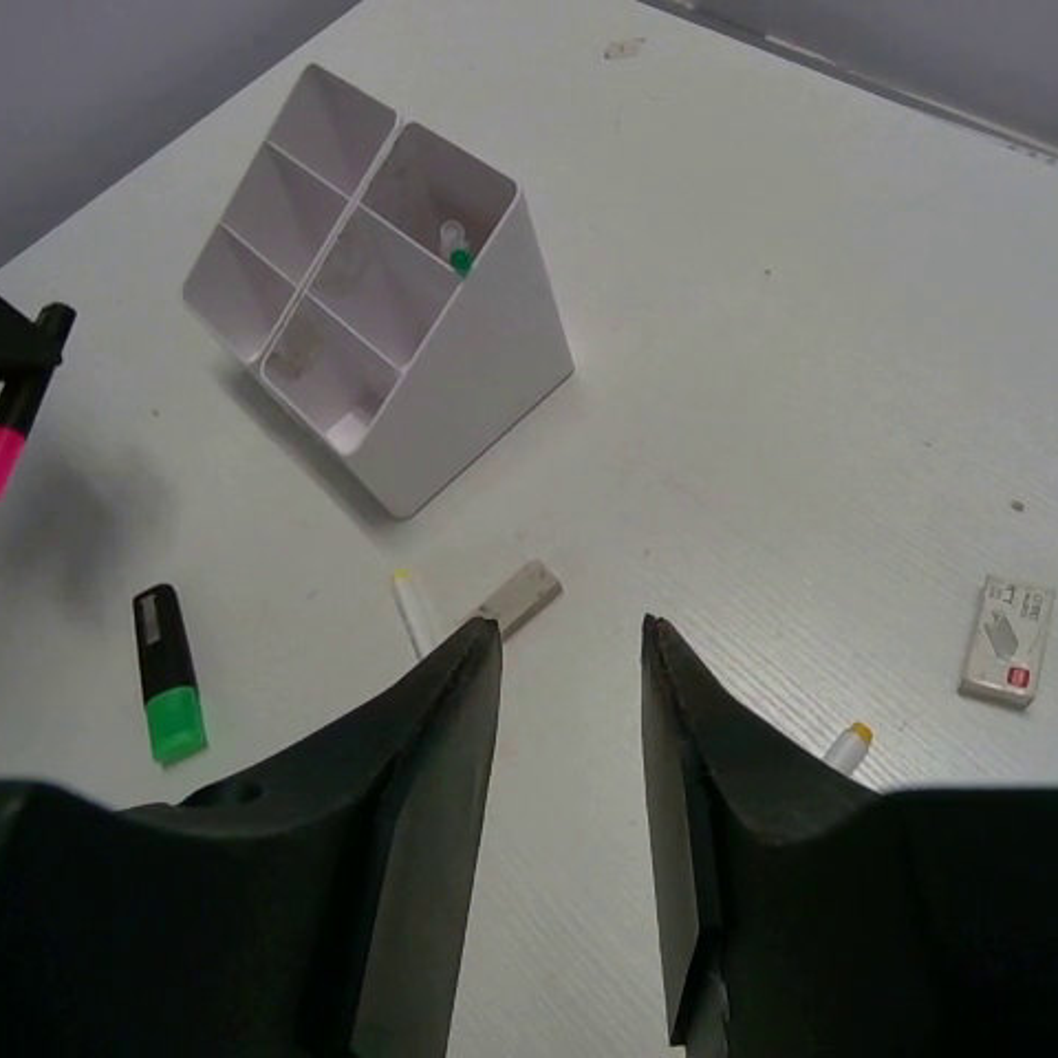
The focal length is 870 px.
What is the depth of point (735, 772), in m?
0.083
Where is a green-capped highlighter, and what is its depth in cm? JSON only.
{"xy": [162, 649], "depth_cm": 46.7}
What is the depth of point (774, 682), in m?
0.411
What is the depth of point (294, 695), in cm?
45.4
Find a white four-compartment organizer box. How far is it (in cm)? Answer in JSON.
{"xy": [369, 274], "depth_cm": 48.3}
